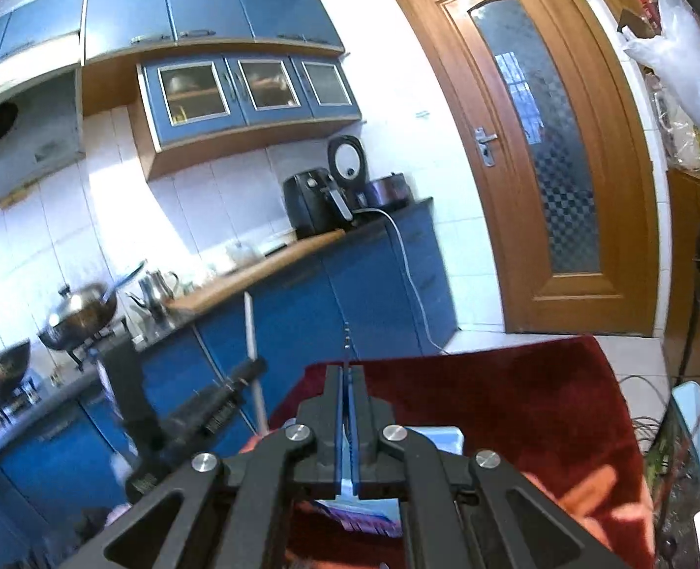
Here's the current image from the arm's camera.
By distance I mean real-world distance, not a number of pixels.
measured distance point (184,213) to point (590,212):
1733 millimetres.
depth at point (337,280):
1042 millimetres.
distance from point (281,218) to point (337,280):
607 millimetres.
range point (435,392) to point (278,447):
426 millimetres.
nearer item, point (281,218) vs point (278,447):
Point (278,447).
proximity winner point (590,212) vs point (435,392):
Point (435,392).
depth to point (184,213):
1126 millimetres.
point (415,144) observed depth:
1386 millimetres.
